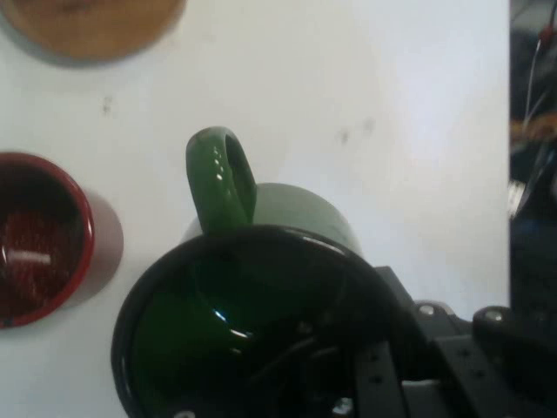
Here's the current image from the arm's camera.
Operator: what is distance of pixel (352, 209) to the camera
(Unit: cm) Answer in JSON.
Robot: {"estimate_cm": 41.5}
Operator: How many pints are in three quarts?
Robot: Six pints
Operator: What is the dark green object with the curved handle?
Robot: It is a mug.
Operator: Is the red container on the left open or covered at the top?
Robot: Open at the top
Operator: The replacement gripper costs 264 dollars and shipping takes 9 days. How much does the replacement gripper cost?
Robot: The replacement gripper costs 264 dollars.
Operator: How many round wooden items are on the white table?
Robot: There is one round wooden item.
Operator: Depth to pixel (95, 68), please. (Unit: cm) Answer in JSON.
Robot: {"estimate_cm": 41.4}
Operator: What is the distance between the camera and the red mug at (38, 239)? (Unit: cm) Answer in JSON.
Robot: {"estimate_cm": 39.5}
